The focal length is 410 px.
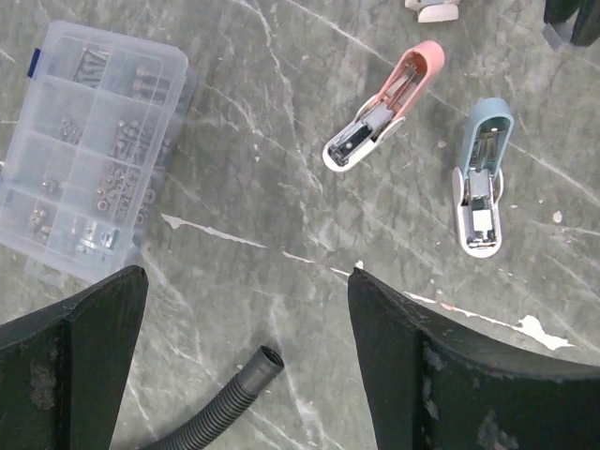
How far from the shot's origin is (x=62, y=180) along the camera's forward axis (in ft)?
1.069

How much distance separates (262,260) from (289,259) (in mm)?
23

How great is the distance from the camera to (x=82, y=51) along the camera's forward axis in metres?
0.330

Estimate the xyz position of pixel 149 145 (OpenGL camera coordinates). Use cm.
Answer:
(-12.1, 6.4, -31.5)

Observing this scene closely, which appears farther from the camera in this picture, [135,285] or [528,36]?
[528,36]

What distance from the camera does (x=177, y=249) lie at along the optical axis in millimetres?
347

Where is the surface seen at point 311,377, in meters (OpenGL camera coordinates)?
(0.009, -0.121, -0.322)

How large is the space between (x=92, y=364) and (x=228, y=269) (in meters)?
0.241

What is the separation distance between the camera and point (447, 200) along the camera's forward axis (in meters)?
0.317

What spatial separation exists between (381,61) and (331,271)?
0.566 feet

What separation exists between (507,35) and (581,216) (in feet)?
0.471

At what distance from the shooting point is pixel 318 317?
324 millimetres

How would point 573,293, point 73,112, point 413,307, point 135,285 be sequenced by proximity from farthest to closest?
1. point 73,112
2. point 573,293
3. point 135,285
4. point 413,307

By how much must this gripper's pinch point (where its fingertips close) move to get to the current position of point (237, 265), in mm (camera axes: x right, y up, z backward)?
(-32, -16, -189)

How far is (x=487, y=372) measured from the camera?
62 millimetres

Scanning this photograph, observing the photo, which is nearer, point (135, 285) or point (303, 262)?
point (135, 285)

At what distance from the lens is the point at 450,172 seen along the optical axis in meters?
0.318

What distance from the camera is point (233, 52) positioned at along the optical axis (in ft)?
1.153

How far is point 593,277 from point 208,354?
29.2cm

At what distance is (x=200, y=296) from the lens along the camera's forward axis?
0.340m

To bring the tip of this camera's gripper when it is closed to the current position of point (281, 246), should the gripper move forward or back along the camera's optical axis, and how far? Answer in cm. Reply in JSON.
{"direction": "forward", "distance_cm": 18.5}

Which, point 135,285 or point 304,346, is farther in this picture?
point 304,346

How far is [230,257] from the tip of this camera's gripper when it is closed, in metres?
0.195

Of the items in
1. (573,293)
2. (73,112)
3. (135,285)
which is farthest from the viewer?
(73,112)

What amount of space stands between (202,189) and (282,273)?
10.0cm

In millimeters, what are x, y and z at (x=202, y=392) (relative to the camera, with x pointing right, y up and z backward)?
(-82, -142, -334)

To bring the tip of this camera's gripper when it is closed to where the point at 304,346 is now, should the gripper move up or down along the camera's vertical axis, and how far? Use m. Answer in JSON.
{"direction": "down", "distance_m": 0.079}
